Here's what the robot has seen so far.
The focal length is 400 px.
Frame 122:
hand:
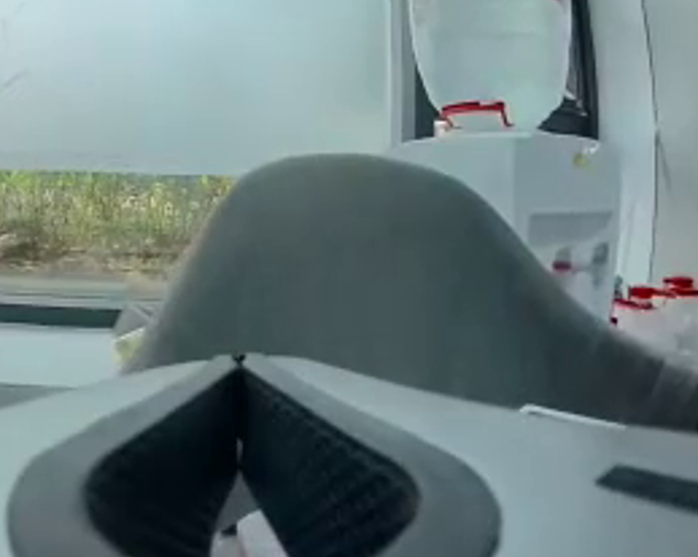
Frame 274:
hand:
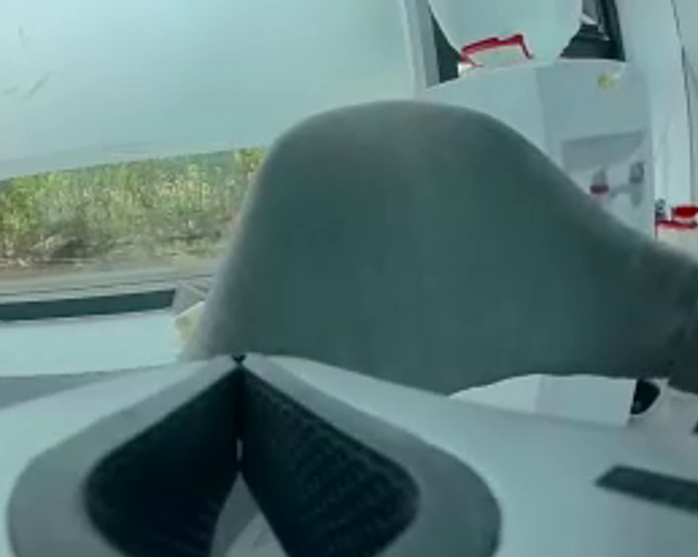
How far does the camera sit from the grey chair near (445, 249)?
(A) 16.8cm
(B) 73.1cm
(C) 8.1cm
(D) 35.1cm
(D)
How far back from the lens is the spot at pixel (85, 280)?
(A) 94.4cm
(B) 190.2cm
(A)
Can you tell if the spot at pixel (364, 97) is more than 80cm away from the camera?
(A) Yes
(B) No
(A)
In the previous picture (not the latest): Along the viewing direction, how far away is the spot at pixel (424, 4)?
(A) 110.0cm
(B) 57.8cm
(B)
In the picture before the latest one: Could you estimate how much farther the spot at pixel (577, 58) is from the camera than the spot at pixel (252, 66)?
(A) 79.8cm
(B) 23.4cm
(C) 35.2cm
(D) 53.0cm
(D)
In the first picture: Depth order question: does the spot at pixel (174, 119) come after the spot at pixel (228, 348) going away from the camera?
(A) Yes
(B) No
(A)
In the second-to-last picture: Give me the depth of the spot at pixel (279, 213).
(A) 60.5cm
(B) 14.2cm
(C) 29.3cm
(C)
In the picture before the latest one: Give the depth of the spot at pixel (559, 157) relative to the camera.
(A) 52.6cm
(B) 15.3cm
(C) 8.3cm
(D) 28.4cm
(A)
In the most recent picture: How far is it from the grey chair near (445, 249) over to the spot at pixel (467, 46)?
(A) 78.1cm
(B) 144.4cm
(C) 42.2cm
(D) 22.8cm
(C)
